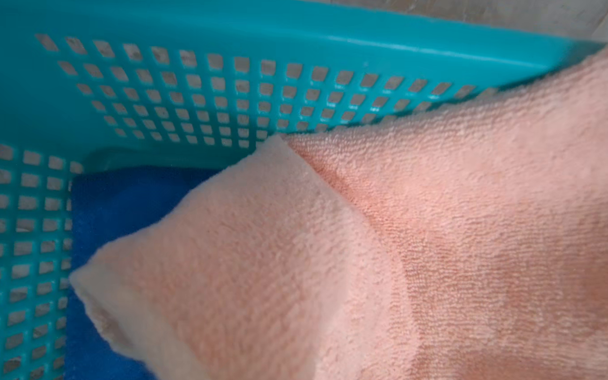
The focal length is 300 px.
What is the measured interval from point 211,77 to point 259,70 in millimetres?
22

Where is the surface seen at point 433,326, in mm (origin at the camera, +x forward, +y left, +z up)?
(151, -63, -63)

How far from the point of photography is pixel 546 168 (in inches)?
5.16

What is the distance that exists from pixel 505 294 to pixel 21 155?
254mm

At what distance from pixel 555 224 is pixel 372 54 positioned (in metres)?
0.104

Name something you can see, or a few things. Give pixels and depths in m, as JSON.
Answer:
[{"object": "blue towel", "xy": [107, 374], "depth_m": 0.181}]

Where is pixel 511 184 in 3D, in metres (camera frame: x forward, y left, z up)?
(0.136, -0.088, 0.002)

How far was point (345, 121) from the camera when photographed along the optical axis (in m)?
0.149

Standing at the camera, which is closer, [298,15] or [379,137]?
[298,15]

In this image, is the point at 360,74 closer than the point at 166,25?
No

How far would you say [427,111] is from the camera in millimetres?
137

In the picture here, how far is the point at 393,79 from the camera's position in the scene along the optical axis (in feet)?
0.408

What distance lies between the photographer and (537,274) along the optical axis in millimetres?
141

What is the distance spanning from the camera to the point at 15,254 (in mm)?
153

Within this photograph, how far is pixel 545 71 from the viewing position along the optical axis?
117 mm

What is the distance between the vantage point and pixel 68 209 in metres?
0.183

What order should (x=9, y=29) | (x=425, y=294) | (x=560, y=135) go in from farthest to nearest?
1. (x=425, y=294)
2. (x=560, y=135)
3. (x=9, y=29)

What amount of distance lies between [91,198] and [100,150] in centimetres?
3.0
